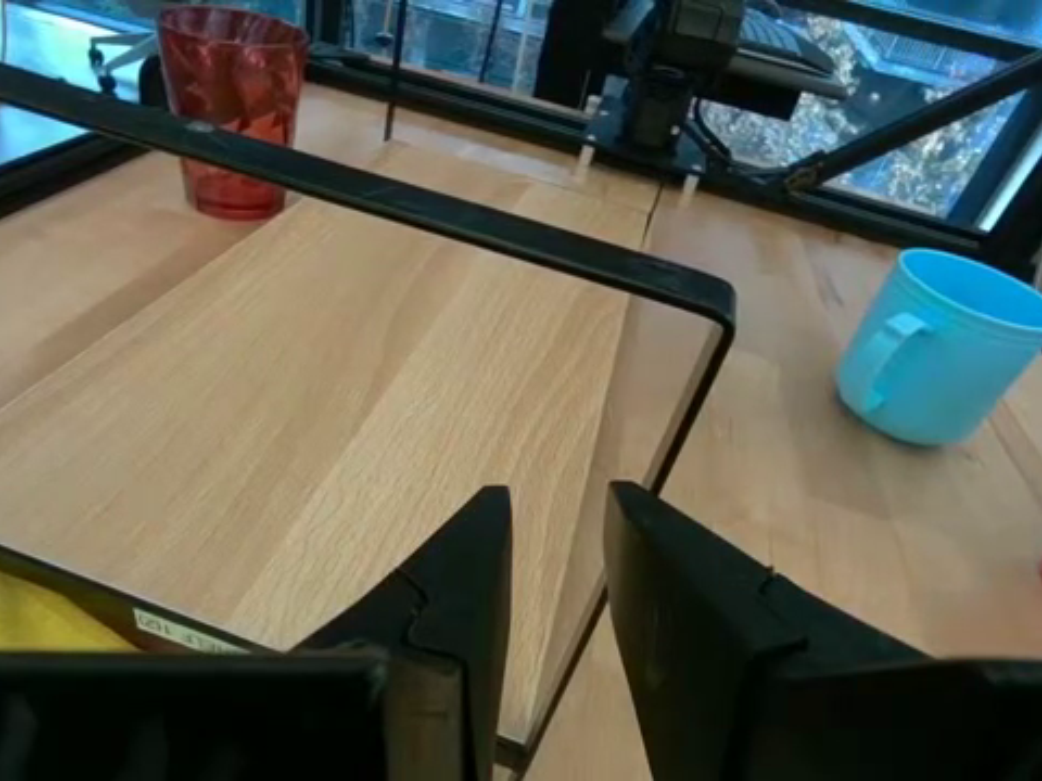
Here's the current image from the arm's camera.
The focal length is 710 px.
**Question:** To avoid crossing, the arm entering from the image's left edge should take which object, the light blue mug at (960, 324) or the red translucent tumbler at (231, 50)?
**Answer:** the red translucent tumbler

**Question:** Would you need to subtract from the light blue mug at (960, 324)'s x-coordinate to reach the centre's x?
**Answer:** yes

